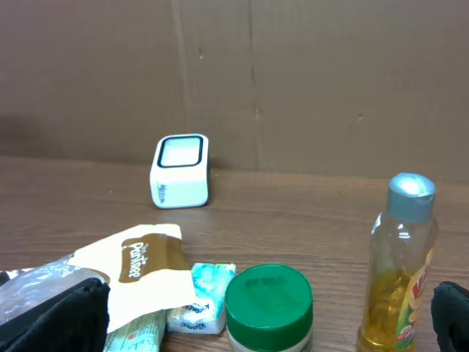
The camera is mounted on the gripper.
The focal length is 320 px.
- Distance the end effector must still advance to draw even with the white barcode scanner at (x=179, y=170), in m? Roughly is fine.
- 0.40 m
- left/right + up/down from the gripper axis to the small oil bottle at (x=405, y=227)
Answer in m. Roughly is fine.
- Right by 0.09 m and down by 0.05 m
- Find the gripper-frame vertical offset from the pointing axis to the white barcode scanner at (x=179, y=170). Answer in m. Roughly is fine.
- Down by 0.13 m
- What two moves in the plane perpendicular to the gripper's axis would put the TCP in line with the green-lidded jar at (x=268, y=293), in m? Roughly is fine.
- Left by 0.01 m and down by 0.10 m
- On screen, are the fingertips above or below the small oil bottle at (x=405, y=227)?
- Below
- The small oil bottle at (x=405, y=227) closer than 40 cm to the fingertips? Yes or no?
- Yes
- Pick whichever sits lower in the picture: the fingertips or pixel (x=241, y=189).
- The fingertips
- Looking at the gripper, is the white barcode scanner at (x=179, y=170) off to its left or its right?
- Left
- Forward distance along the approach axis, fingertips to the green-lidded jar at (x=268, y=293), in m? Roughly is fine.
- 0.11 m
